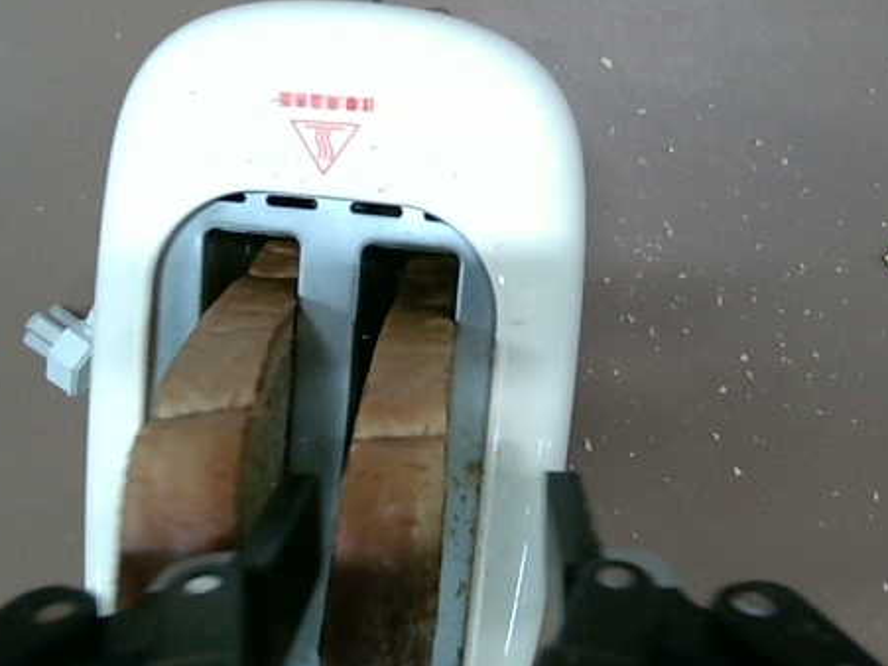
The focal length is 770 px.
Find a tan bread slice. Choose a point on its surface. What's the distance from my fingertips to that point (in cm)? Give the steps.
Where the fingertips would meet: pixel (431, 511), depth ≈ 16.4 cm
Tan bread slice: pixel (382, 590), depth ≈ 12.4 cm
Forward = object depth - fingertip depth = 12.4 - 16.4 = -4.0 cm
Right of the fingertips ≈ -0.5 cm
Down from the fingertips ≈ -0.2 cm
Straight-line distance = √(forward² + right² + down²) = √((-4.0)² + (-0.5)² + (-0.2)²) = 4.0 cm
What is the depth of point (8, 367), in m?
0.371
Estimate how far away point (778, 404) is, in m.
0.350
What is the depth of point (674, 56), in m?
0.339
